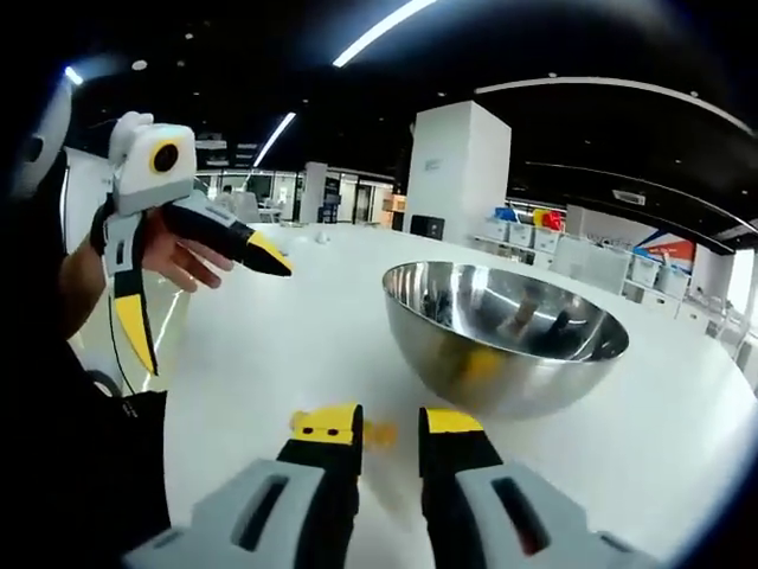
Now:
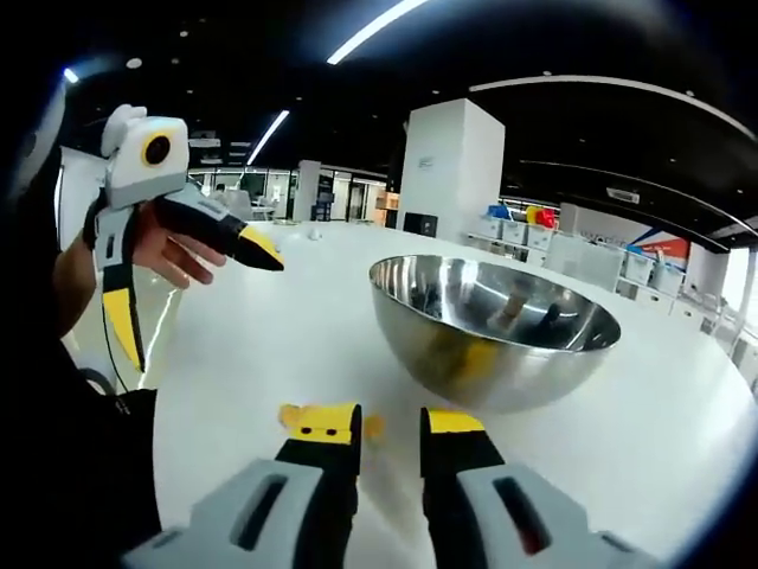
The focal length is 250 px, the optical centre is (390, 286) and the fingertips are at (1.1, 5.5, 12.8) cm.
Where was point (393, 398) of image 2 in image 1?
[404, 404]
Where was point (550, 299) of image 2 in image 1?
[559, 306]
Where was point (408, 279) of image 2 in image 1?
[420, 286]
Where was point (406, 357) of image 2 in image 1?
[418, 364]
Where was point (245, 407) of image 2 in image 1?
[255, 412]
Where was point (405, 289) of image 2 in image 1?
[417, 297]
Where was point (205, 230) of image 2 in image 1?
[213, 236]
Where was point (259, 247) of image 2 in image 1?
[268, 253]
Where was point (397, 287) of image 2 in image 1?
[409, 294]
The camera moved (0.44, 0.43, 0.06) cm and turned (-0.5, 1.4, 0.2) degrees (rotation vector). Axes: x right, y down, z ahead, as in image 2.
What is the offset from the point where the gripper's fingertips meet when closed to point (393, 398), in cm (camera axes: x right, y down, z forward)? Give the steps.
In image 1: (404, 404)
Lens distortion: small
With the camera's turn undone = (404, 404) rotated by (0.5, -1.4, -0.2) degrees = (398, 401)
Disparity in x = 398 - 393 = 5 px, too small to triangulate
Depth ~ 18.1 cm
Right of the camera ~ 0.2 cm
Down from the camera ~ 8.8 cm
From the fingertips = (right, down, depth) - fingertips = (0.2, 8.8, 18.1) - (1.1, 5.5, 12.8) = (-0.9, 3.3, 5.3) cm
Between the fingers? no
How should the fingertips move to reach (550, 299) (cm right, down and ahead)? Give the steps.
In image 1: (559, 306)
Lens distortion: too large to triangulate
Depth ~ 19.9 cm
Right of the camera ~ 14.9 cm
Down from the camera ~ 1.2 cm
From the fingertips = (right, down, depth) - fingertips = (14.9, 1.2, 19.9) - (1.1, 5.5, 12.8) = (13.8, -4.3, 7.1) cm
Between the fingers? no
